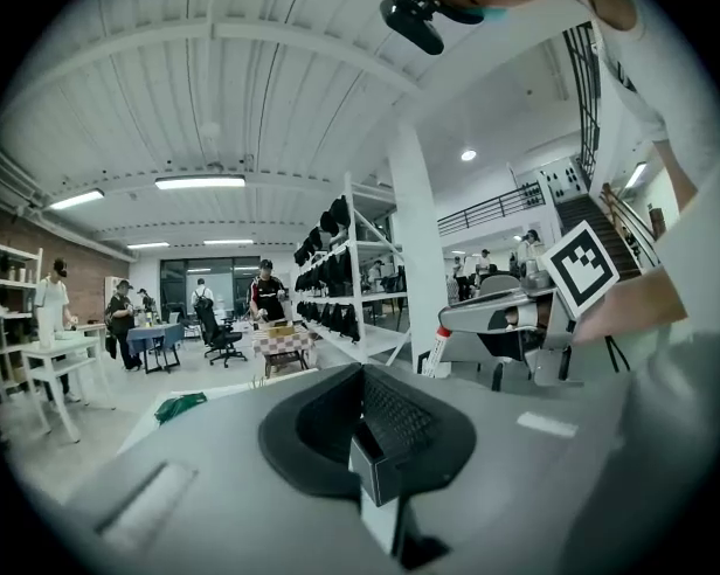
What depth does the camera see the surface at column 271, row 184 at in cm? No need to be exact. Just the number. 214
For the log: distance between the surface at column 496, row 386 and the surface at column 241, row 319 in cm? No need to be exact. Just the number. 558
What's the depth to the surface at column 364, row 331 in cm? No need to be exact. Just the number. 119
